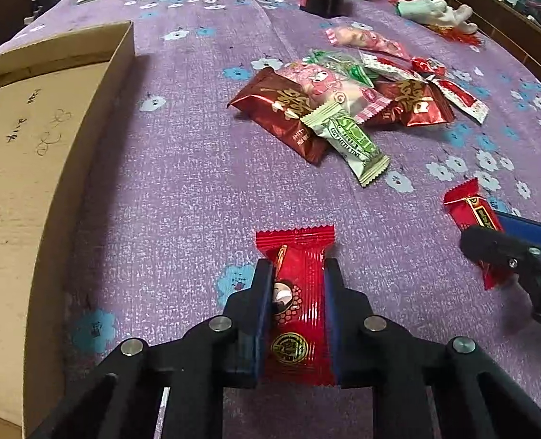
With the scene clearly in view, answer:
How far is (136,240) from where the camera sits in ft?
0.43

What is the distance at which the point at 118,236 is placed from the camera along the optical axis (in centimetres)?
13.2

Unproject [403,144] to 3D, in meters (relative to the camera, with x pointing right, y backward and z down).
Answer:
(0.094, -0.188, -0.052)

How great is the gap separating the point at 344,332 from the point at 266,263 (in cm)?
4.8

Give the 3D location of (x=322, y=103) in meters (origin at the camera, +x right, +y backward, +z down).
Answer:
(0.034, -0.181, -0.077)

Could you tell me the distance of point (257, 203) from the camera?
0.494ft

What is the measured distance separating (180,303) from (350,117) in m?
0.14

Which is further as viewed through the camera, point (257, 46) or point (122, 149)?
point (257, 46)

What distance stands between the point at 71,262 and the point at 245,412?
105 mm

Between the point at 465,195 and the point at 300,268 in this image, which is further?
the point at 465,195

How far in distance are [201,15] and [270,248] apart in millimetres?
299

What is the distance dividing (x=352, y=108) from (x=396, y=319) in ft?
0.43

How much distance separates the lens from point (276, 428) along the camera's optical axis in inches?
3.70

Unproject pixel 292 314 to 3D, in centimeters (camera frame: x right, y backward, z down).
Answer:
(0.8, -10.7, 3.6)

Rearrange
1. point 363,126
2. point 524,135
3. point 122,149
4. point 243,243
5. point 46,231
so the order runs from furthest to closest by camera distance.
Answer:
point 524,135 > point 363,126 > point 122,149 > point 243,243 > point 46,231

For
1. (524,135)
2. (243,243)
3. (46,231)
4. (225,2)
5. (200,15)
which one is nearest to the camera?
(46,231)

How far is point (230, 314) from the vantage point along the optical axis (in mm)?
89

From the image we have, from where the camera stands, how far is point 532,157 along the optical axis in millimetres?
203

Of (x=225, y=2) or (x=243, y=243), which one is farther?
(x=225, y=2)

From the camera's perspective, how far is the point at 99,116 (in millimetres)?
153

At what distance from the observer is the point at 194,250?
0.438 feet

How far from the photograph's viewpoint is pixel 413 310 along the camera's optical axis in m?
0.12

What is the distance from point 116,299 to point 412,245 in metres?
0.15
